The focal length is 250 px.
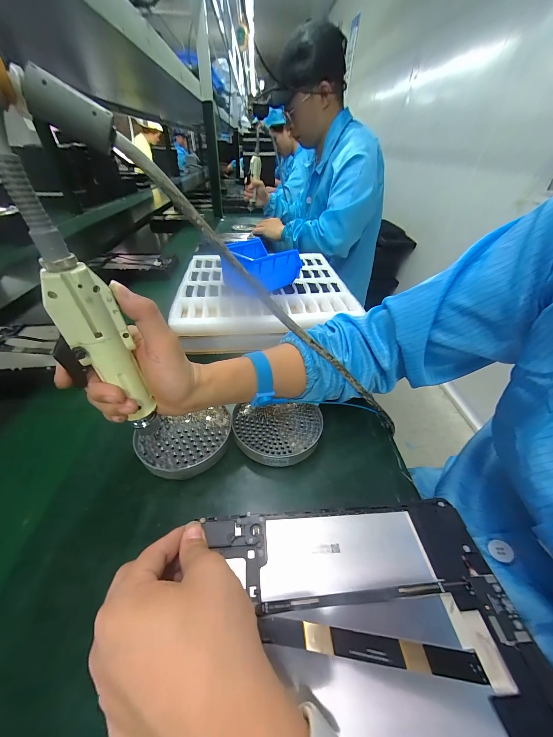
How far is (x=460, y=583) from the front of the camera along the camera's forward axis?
0.19 m

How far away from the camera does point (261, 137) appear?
1728mm

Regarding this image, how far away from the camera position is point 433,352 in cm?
28.8

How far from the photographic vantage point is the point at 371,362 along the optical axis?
0.33m

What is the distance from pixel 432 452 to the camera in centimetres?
115.6

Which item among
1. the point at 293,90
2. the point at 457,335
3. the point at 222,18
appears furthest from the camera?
the point at 222,18

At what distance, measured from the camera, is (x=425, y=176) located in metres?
1.52

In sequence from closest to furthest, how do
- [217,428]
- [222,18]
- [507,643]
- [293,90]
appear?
[507,643] < [217,428] < [293,90] < [222,18]

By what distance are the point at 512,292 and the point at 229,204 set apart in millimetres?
1428

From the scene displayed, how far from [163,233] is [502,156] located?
175.1 centimetres

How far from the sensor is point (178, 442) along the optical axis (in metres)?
0.30

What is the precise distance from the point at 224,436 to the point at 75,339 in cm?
18.2

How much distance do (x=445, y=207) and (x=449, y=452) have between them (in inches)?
55.26

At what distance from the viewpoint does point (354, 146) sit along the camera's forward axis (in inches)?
28.69

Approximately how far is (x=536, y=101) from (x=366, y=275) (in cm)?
122.2

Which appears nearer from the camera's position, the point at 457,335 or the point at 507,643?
the point at 507,643

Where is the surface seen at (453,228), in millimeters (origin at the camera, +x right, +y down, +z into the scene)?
(1074, -838, 1635)

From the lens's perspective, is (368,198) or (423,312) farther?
(368,198)

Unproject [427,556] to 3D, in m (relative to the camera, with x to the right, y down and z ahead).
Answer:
(0.125, 0.159, 0.206)

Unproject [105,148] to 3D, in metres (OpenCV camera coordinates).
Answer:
(-0.099, -0.125, 0.150)

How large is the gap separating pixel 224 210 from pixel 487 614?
1.62m

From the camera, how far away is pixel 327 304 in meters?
0.49
